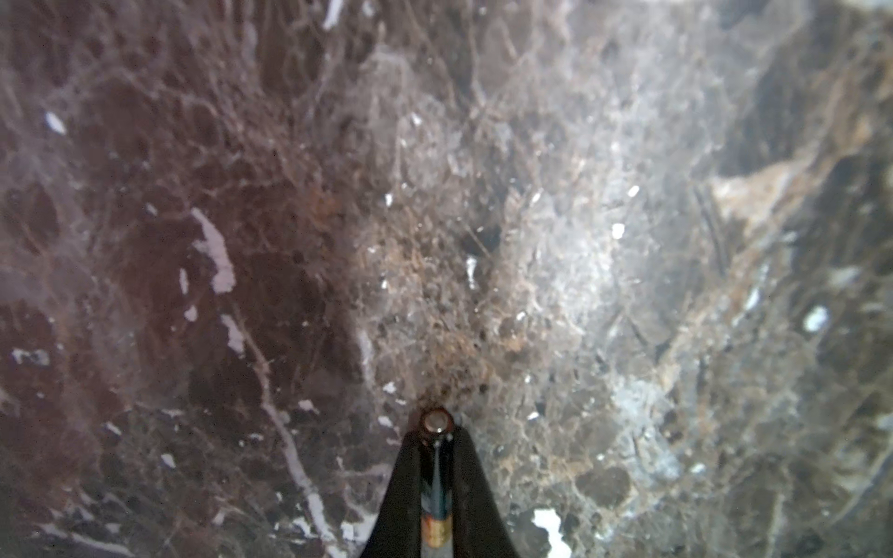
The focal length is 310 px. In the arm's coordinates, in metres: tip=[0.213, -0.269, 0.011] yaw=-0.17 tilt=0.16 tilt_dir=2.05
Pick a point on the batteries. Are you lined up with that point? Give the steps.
Batteries: pixel (436, 422)
Going straight down, the gripper lands at: (434, 450)
Offset right in the image ≈ 0.001 m
Offset up in the image ≈ 0.011 m
Image right, in the arm's axes = (cos(yaw), sin(yaw)) = (cos(-0.17), sin(-0.17)) = (0.986, -0.169)
Image up, in the arm's axes = (-sin(yaw), cos(yaw)) = (0.169, 0.986)
Move = offset right · image right + offset up · image up = 0.001 · (0.986, -0.169) + 0.011 · (0.169, 0.986) = (0.003, 0.011) m
Target = tip + move = (0.213, -0.269) + (0.003, 0.011) = (0.216, -0.258) m
Length of the move = √(0.003² + 0.011²) = 0.011 m
Lined up (within 0.02 m)? 0.011 < 0.02, so yes
